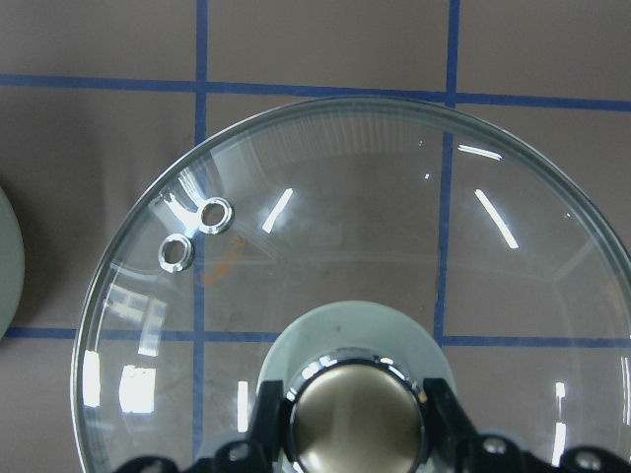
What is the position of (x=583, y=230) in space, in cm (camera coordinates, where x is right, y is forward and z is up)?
(11.5, 20.0, 0.1)

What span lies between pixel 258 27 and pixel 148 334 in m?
0.31

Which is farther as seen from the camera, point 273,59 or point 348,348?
point 273,59

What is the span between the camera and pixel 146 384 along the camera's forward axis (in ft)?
0.77

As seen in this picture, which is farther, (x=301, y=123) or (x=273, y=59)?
(x=273, y=59)

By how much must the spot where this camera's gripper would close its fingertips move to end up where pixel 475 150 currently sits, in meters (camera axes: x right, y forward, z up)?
(0.057, 0.041, 0.097)

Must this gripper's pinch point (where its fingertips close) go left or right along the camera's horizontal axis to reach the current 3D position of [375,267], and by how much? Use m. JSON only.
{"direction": "right", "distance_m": 0.038}

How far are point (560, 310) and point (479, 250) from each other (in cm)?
9.1

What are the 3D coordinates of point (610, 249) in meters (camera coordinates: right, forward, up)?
(0.124, 0.194, -0.007)

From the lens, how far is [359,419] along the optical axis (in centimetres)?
13.6

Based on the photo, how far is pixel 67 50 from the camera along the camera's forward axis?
41.5cm

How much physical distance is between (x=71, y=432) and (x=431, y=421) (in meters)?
0.44

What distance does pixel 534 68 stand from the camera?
439 millimetres

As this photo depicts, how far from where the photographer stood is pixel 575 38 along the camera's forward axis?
1.439 ft

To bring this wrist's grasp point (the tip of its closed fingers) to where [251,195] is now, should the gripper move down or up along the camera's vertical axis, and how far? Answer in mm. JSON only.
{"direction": "up", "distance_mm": 79}

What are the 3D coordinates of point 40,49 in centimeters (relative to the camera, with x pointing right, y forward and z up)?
(-25.7, 41.4, 16.8)

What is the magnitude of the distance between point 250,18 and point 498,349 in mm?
402

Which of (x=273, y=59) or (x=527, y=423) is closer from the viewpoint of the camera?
(x=273, y=59)

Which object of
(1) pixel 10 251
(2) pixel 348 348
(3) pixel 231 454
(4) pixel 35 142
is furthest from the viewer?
(4) pixel 35 142

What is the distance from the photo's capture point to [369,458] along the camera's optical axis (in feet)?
0.44

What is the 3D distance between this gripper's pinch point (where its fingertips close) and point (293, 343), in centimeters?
3.0

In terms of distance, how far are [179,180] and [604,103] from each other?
42.8 centimetres

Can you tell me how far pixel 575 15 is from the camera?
436 millimetres

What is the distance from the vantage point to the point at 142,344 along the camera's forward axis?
227mm

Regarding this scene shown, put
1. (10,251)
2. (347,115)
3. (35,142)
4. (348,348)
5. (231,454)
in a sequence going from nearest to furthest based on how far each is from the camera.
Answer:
(231,454), (348,348), (347,115), (10,251), (35,142)

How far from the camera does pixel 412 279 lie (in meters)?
0.45

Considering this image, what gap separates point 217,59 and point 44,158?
0.18 m
